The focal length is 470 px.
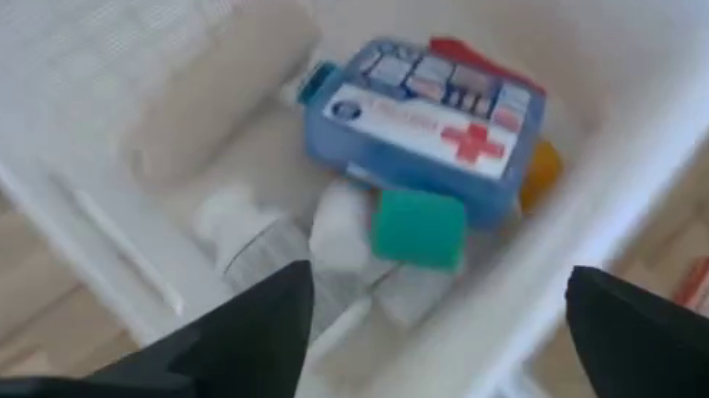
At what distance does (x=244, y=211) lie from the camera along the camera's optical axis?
396mm

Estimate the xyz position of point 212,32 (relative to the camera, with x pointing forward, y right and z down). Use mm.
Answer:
(339, -99, -117)

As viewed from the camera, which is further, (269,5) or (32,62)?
(269,5)

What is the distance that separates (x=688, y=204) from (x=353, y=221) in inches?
13.73

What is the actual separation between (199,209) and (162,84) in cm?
10.7

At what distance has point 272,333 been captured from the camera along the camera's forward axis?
0.267 ft

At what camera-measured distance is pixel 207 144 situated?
1.351 feet

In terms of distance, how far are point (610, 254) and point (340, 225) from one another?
0.18m

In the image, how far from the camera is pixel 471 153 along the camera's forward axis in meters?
0.31

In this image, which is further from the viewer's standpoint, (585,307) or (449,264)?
(449,264)

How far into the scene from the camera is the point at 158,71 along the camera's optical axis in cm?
32.7

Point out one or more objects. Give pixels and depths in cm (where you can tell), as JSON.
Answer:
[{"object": "green cap", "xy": [416, 227], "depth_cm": 30.3}, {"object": "clear-and-white bottle", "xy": [247, 231]}]

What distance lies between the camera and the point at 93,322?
374 mm

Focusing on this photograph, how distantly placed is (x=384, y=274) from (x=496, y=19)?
0.26 meters

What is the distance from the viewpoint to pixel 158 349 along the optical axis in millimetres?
67

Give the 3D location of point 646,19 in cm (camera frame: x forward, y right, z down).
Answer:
(31.8, 21.1, -13.0)

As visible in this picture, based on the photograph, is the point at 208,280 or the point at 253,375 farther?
the point at 208,280

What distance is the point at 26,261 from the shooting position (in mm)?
387
